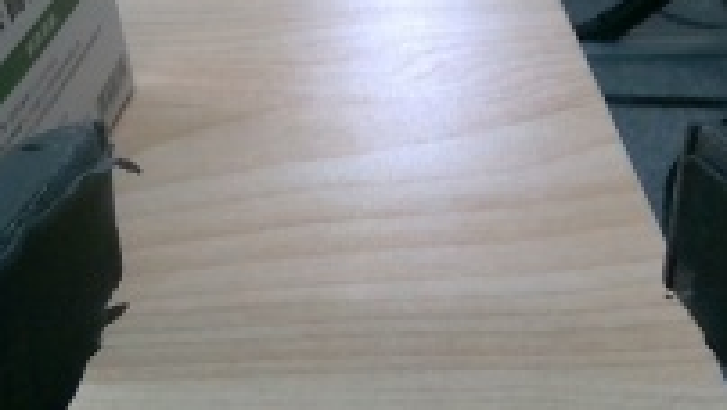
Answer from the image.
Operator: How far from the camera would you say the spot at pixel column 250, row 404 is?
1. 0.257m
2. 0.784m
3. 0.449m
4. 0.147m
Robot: 4. 0.147m
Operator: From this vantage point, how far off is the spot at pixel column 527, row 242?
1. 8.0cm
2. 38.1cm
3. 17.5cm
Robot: 3. 17.5cm
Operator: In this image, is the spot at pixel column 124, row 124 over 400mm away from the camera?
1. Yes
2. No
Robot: 2. No
